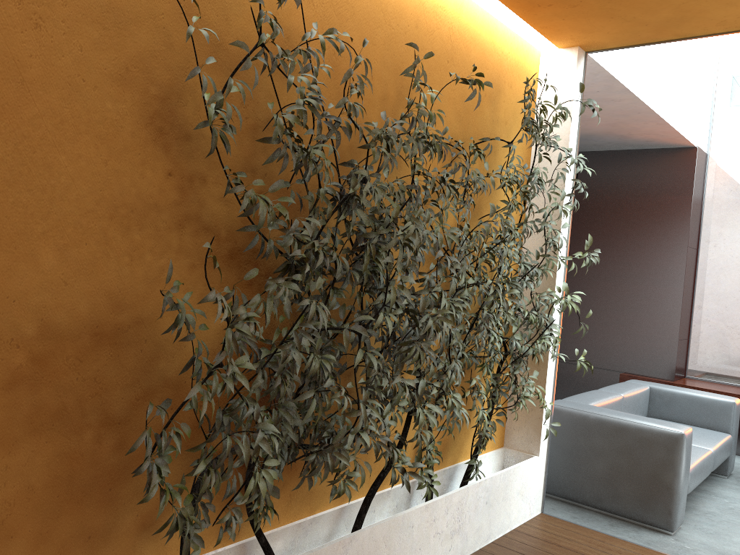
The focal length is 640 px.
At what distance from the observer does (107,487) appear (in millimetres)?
2049

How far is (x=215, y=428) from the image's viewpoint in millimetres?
1961

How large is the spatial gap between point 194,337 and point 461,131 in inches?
85.1

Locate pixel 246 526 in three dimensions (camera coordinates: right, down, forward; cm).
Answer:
(-49, 98, 253)

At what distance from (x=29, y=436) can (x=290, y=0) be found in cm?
178

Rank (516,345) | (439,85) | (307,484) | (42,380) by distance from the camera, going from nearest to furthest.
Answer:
1. (42,380)
2. (307,484)
3. (439,85)
4. (516,345)

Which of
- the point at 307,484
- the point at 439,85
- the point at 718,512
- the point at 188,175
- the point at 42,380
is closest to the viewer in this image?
the point at 42,380

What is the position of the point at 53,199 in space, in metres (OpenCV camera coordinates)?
(-0.91, -0.23, 1.84)

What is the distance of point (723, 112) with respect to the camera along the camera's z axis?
6788mm

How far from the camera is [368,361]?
2312mm

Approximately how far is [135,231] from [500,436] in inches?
115

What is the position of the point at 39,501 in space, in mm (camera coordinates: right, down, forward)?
(-972, 660, 1885)

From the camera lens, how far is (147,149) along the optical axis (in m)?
2.06

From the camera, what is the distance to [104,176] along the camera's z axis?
1.96 m

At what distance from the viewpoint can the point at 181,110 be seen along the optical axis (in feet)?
7.03

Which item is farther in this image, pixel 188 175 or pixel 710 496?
pixel 710 496

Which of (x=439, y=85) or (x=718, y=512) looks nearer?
(x=439, y=85)

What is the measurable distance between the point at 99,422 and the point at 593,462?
3369mm

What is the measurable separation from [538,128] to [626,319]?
4.21 meters

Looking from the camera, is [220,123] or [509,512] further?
[509,512]

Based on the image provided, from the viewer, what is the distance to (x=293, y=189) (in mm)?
2571

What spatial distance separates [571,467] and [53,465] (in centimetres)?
348

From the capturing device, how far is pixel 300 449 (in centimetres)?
260
